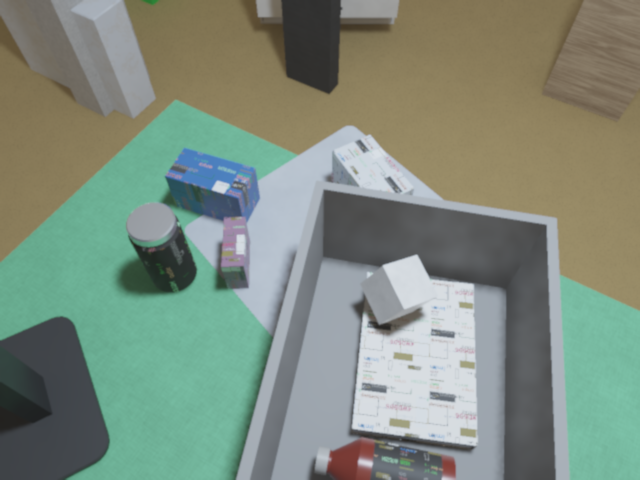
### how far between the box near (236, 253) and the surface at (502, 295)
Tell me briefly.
39.1 cm

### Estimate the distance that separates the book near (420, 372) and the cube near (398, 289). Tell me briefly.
Straight line: 11.7 cm.

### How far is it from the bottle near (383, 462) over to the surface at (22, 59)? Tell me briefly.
roughly 236.4 cm

